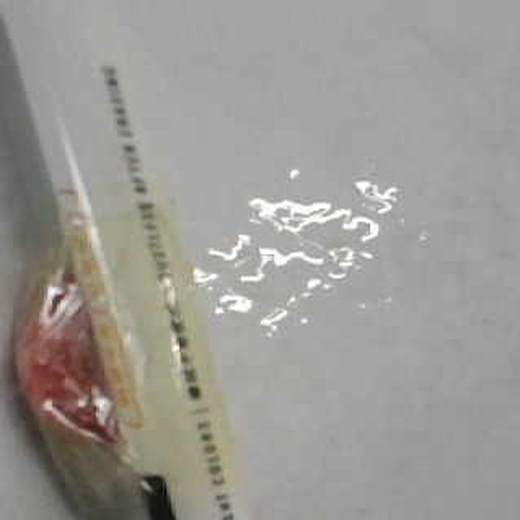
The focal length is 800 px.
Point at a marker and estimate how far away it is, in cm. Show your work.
Location: (163, 427)
Endpoints: (39, 417), (215, 374)
Apparent size = √((215 − 39)² + (417 − 374)²) = 181 px
True size ≈ 3.0 cm
Distance = focal length × true size ÷ apparent size = 800 × 3.0 ÷ 181 = 13.3 cm
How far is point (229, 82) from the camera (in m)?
0.151
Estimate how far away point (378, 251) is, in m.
0.174
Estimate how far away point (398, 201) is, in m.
0.177
